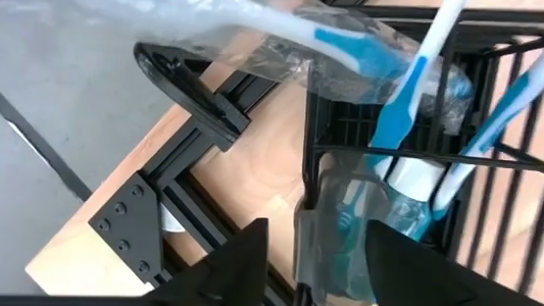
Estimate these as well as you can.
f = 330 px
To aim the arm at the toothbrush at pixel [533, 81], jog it 59 millimetres to the right and 49 millimetres up.
